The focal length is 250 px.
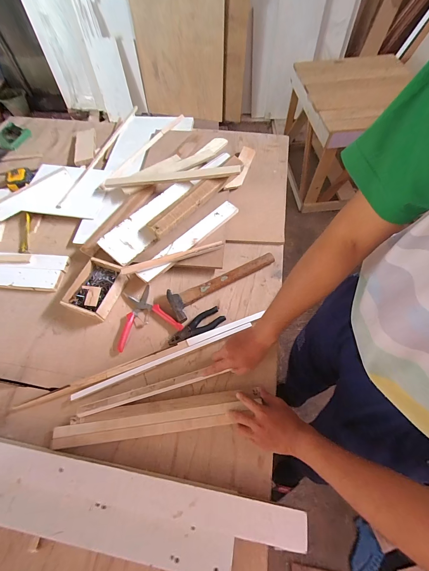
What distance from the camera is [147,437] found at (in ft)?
1.661

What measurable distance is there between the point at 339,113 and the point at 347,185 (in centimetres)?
43.3

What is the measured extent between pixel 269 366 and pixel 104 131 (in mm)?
1102

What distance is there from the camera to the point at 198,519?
0.425 meters

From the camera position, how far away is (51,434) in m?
0.516

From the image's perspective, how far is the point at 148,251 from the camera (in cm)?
68.7

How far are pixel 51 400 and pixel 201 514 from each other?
380 millimetres

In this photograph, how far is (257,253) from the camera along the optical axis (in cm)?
70.4

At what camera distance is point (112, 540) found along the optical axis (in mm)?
421

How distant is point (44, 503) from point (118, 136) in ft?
3.528

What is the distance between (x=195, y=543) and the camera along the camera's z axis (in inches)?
16.45

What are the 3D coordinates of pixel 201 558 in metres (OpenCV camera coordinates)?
(-0.021, 0.451, 0.414)

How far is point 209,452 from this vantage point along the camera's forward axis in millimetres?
493

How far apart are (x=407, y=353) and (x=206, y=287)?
1.416ft

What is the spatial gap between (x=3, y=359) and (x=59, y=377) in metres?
0.155

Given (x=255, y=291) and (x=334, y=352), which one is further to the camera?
(x=255, y=291)

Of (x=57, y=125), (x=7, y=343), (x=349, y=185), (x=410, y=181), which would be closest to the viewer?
(x=410, y=181)

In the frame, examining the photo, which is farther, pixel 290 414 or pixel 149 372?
pixel 149 372

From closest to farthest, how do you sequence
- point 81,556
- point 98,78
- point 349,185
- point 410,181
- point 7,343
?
point 410,181 → point 81,556 → point 7,343 → point 349,185 → point 98,78

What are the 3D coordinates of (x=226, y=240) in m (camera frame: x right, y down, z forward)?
(0.036, -0.131, 0.731)

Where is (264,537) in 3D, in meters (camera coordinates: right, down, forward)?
(0.081, 0.411, 0.408)

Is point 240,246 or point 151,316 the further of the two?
point 240,246

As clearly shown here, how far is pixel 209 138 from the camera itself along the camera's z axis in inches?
35.82
